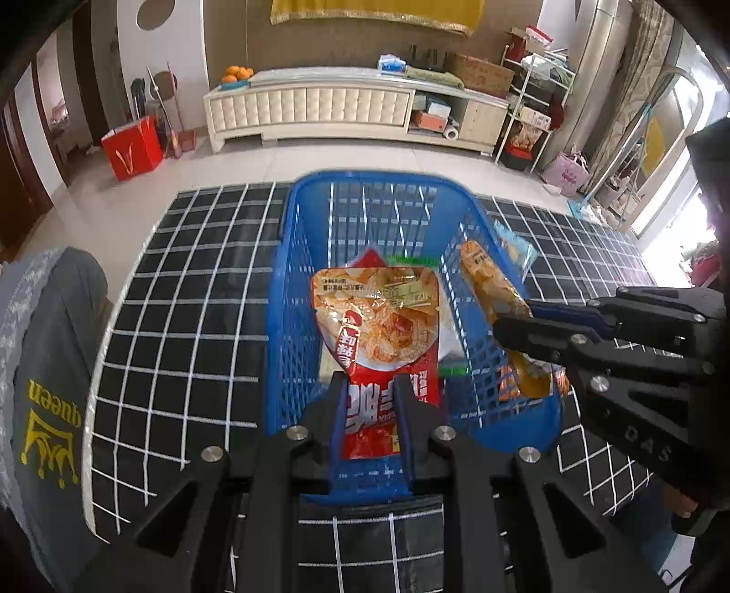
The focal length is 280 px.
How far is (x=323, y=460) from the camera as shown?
71mm

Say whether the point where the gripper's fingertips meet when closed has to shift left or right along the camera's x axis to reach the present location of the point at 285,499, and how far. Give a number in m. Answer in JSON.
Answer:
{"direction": "left", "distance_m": 0.019}

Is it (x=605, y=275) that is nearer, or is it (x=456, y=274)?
(x=456, y=274)

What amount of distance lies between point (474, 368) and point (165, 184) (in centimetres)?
169.8

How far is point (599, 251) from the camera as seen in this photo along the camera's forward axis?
1.507 ft

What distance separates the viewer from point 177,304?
0.970ft

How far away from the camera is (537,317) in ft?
0.40

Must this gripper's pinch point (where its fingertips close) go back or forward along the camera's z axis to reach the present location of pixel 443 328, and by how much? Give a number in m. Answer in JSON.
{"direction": "forward", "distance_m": 0.135}

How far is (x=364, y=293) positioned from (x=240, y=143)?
69.57 inches

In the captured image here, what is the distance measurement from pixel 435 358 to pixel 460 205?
0.19 m

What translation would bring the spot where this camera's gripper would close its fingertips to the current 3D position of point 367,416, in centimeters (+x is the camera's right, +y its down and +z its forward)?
(-0.1, 1.5, -1.2)

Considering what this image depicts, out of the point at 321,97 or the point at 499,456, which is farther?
the point at 321,97

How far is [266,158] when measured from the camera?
1.28m

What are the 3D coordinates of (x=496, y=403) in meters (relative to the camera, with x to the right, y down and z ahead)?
(0.104, 0.080, 0.202)

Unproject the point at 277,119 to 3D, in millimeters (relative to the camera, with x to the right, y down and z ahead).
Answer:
(-506, -1026, 1234)

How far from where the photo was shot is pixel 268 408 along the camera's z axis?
130 millimetres

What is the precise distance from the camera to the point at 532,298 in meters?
0.36

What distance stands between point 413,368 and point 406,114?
1.61 m

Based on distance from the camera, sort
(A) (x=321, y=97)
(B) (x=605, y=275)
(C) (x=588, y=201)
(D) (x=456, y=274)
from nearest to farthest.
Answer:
(D) (x=456, y=274) < (B) (x=605, y=275) < (A) (x=321, y=97) < (C) (x=588, y=201)

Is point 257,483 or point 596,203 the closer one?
point 257,483

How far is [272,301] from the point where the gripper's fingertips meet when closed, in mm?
78

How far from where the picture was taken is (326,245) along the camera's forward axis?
30.4 centimetres

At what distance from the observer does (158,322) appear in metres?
0.28

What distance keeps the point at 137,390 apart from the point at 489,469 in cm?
34.8

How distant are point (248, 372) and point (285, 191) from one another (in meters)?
0.31

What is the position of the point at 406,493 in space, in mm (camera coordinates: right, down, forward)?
(18, 94, 116)

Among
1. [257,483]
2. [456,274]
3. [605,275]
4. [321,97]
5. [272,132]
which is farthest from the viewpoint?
[272,132]
